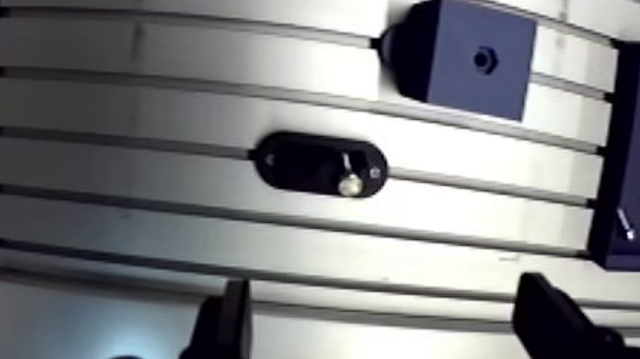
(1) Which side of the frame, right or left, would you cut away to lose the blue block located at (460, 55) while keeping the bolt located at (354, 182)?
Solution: right
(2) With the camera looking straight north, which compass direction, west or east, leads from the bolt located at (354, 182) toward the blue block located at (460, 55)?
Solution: east
